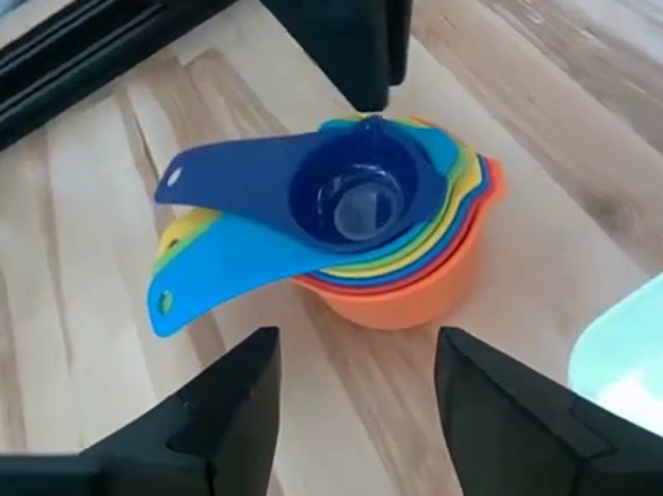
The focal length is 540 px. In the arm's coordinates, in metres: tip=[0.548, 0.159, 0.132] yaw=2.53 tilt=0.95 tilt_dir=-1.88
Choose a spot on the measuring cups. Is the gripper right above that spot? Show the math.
Measuring cups: pixel (378, 223)
Going straight down, the gripper lands at: (459, 459)
Error right in the image ≈ -0.010 m
Error up in the image ≈ 0.076 m
Image right, in the arm's axes = (cos(yaw), sin(yaw)) = (cos(2.53), sin(2.53)) = (-0.819, 0.574)
Image up, in the arm's axes = (-sin(yaw), cos(yaw)) = (-0.574, -0.819)
Move = error right × image right + error up × image up = -0.010 × (-0.819, 0.574) + 0.076 × (-0.574, -0.819) = (-0.035, -0.068) m
Goal = tip + move = (0.548, 0.159) + (-0.035, -0.068) = (0.513, 0.091) m
Length of the move = √((-0.035)² + (-0.068)²) = 0.076 m
Lined up (within 0.02 m)? 0.076 ≥ 0.02, so no
